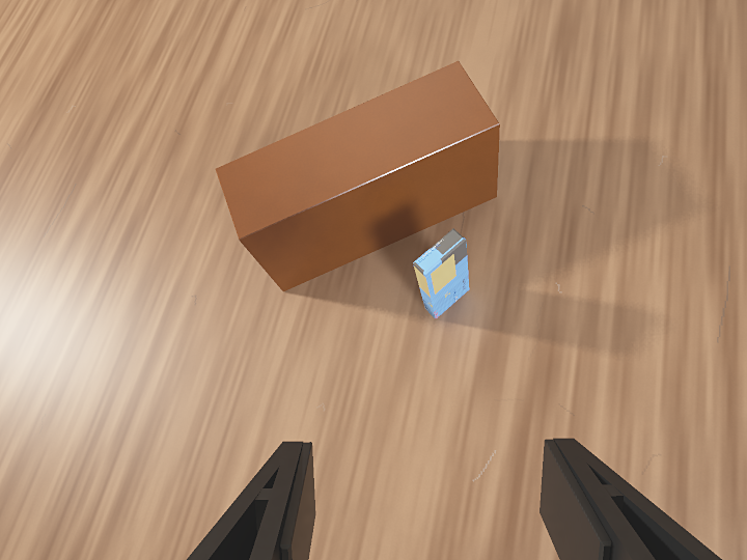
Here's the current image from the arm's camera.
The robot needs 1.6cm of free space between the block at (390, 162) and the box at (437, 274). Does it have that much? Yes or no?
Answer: Yes.
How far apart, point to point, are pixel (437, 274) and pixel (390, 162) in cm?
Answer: 5.1cm.
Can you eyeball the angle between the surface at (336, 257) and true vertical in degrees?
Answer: 0°.
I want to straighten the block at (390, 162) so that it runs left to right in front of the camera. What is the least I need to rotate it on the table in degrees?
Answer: 22°.
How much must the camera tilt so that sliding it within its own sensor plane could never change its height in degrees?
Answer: 25°.
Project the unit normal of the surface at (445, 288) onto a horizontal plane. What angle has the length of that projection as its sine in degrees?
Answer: 90°.
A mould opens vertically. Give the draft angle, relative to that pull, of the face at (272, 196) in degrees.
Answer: 90°.
